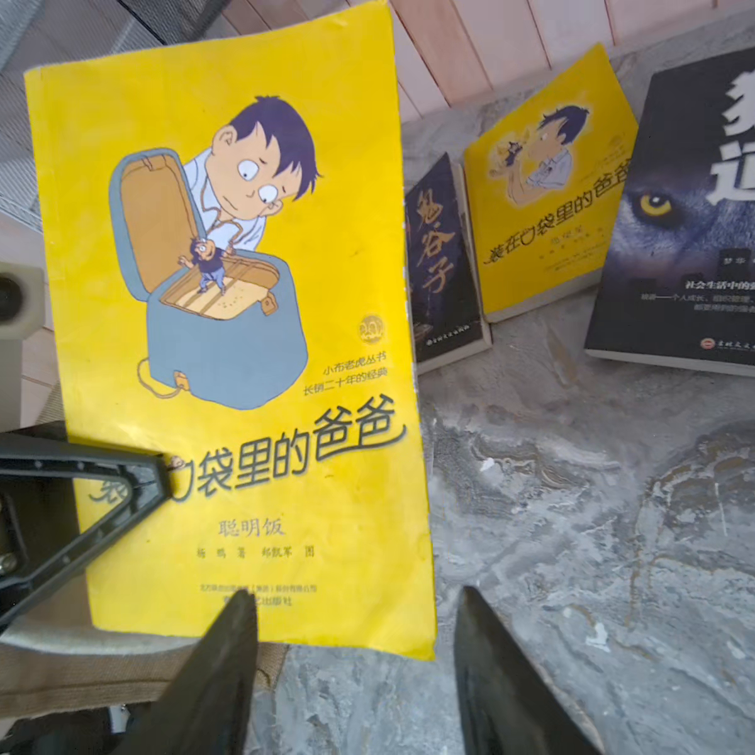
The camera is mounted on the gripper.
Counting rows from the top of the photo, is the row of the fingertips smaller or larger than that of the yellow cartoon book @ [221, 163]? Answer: larger
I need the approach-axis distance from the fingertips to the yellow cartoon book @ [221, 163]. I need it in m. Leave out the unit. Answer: 0.102
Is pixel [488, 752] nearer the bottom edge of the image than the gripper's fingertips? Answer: yes
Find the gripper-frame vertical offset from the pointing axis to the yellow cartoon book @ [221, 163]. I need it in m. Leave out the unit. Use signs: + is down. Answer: -0.082
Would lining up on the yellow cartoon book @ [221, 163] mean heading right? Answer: no
